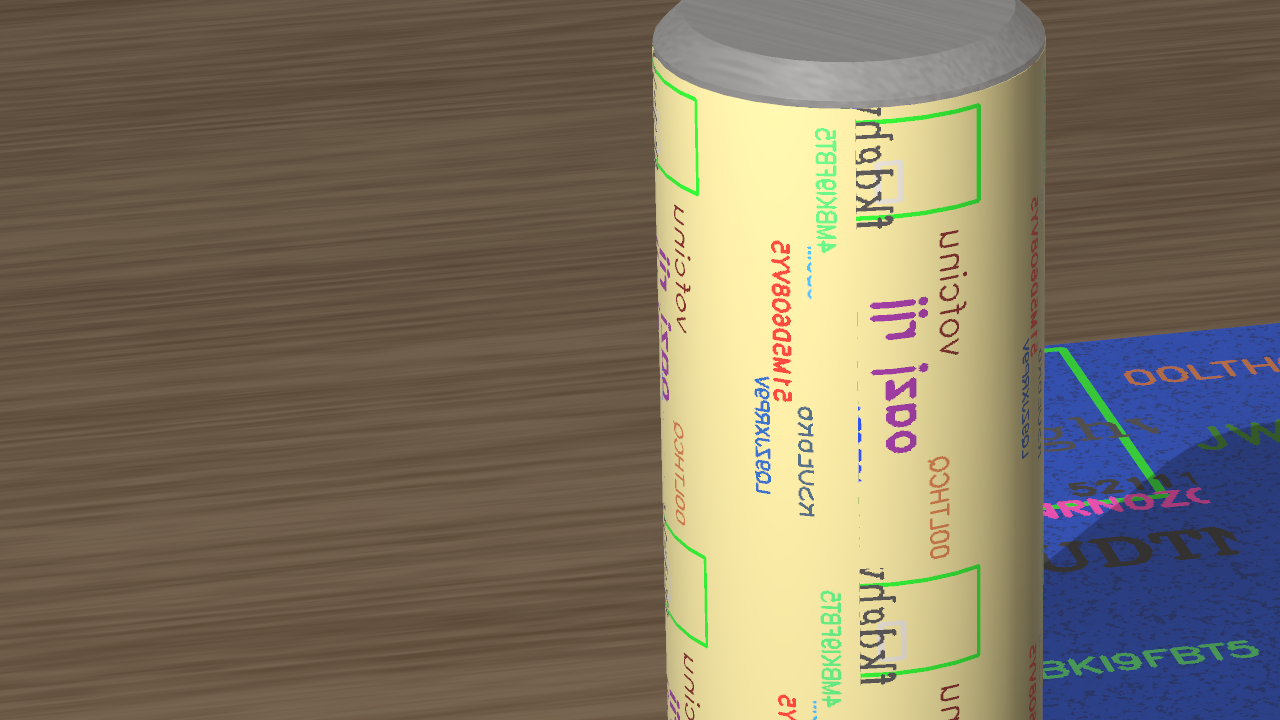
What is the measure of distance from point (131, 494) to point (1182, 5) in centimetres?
87.3

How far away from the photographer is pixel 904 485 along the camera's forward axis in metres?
0.762

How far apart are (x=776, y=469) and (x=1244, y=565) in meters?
0.172

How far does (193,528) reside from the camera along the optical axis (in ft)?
8.665

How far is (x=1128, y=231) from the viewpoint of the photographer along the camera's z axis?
116.70 inches

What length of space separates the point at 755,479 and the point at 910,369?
0.027 m

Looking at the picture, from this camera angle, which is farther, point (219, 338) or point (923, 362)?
point (219, 338)

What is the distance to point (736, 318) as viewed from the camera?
75.7 centimetres

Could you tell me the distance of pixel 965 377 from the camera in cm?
75.9

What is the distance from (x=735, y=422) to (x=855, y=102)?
0.166 feet

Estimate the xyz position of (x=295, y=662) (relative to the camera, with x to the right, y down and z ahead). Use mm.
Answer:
(-152, 134, 2505)

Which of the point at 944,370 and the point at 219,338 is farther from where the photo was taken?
the point at 219,338

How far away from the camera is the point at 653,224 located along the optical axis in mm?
2989

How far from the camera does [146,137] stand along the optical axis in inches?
123.21

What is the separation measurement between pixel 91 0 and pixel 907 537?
261.9 centimetres

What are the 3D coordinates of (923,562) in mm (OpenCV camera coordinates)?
(38, 27, 767)

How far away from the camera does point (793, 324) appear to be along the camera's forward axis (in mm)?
753

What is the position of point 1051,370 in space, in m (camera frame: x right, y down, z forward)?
(0.072, 0.002, 0.991)

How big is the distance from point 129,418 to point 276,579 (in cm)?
20.9

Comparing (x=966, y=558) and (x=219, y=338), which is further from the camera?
(x=219, y=338)

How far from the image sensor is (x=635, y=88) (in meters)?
3.185
